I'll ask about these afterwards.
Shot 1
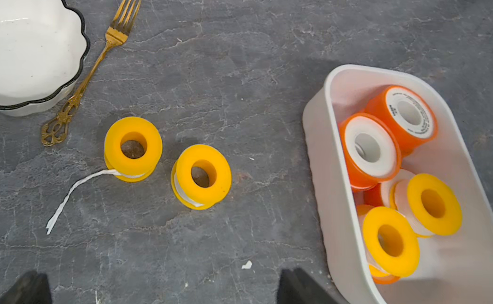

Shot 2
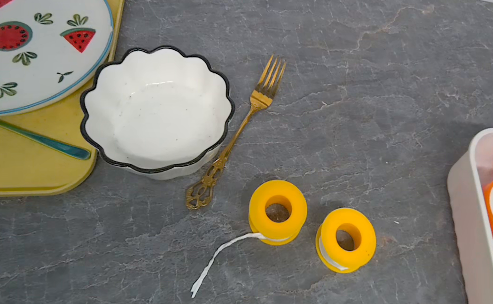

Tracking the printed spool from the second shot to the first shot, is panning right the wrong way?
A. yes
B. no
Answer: A
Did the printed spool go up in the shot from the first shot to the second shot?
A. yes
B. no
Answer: B
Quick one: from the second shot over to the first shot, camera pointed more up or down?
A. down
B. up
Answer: A
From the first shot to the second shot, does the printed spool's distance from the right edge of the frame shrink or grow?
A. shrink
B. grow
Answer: A
